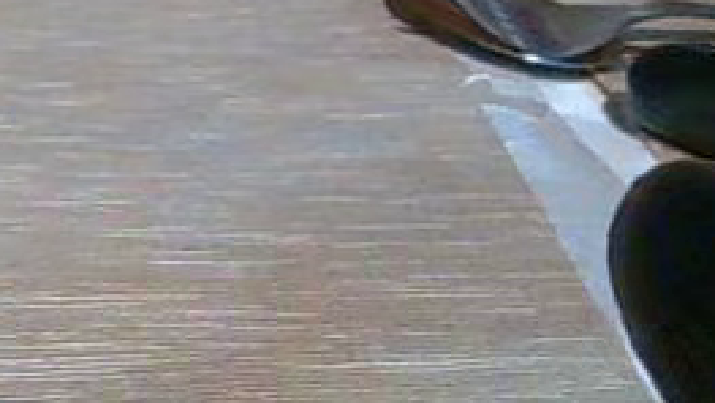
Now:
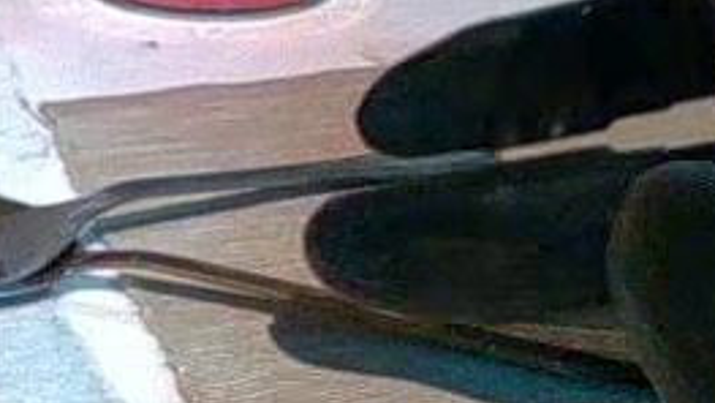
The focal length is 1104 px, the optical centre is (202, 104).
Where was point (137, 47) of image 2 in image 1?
out of view
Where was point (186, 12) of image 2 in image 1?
out of view
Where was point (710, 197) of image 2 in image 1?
on the gripper
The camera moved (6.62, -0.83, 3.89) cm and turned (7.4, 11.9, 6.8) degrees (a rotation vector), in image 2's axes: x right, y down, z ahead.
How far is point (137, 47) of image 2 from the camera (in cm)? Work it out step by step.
Match in image 1: out of view, so can't triangulate
Depth ≈ 38.5 cm
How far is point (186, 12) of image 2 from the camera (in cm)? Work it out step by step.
Match in image 1: out of view, so can't triangulate
Depth ≈ 41.1 cm
